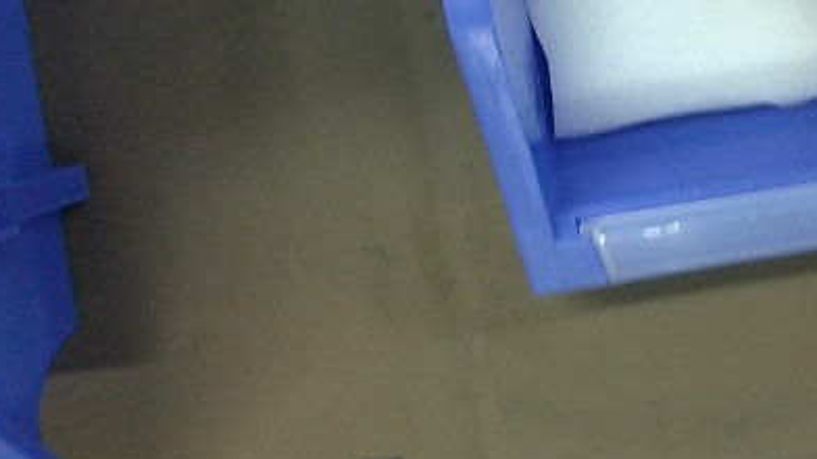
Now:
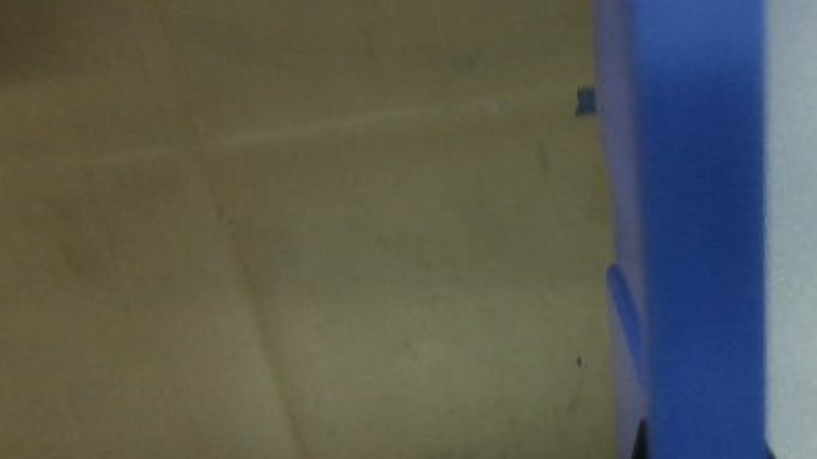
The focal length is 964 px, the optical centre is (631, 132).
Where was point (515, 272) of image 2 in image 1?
out of view
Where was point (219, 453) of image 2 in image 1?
out of view
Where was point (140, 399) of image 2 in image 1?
out of view
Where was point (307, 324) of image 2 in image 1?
out of view
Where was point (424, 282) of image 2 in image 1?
out of view
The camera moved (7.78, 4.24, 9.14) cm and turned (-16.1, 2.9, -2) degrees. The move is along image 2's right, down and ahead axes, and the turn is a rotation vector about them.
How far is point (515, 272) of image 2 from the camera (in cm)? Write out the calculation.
In image 1: out of view, so can't triangulate
Depth by eye ≈ 35.3 cm
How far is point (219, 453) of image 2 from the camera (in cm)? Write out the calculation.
In image 1: out of view, so can't triangulate
Depth by eye ≈ 37.6 cm
